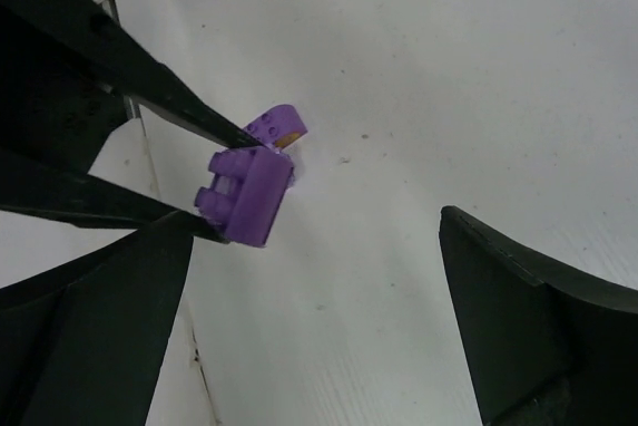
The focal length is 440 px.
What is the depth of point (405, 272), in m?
0.33
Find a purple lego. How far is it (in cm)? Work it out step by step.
Location: (243, 197)
Edges: (224, 235), (259, 147)
Size in the image = sqrt((259 - 224)**2 + (235 - 147)**2) = 95 px
Real size ~ 3.0 cm
Distance from the camera = focal length * real size / size in the image = 440 * 3.0 / 95 = 13.9 cm
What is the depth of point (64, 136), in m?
0.18
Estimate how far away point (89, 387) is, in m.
0.09
